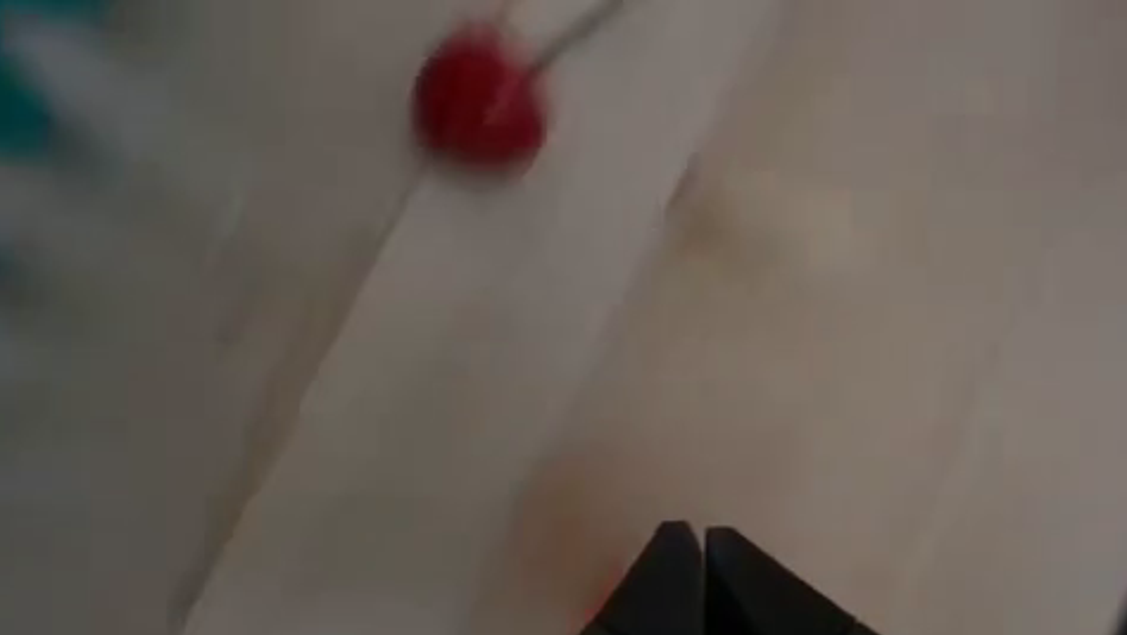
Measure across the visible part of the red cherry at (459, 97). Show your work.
Actual size ≈ 2.4 cm
Opposite edges: (414, 97), (540, 97)
Apparent size = 540 - 414 = 126 px
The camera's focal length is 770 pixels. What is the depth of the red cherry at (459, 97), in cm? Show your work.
Distance from the camera = focal length · actual size / apparent size = 770 · 2.4 / 126 = 14.7 cm
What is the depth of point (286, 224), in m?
0.153
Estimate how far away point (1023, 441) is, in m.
0.195
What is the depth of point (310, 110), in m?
0.153
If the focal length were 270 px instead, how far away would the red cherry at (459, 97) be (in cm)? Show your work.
Distance from the camera = focal length · actual size / apparent size = 270 · 2.4 / 126 = 5.1 cm
